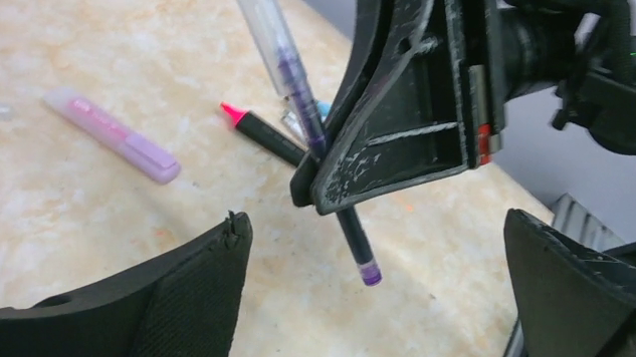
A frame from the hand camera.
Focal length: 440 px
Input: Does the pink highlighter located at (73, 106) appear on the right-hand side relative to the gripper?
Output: No
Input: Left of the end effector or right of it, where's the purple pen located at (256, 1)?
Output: Left
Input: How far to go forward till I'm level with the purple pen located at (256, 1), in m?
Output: 0.071 meters
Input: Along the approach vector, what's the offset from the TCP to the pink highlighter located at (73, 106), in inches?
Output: 6.9 inches
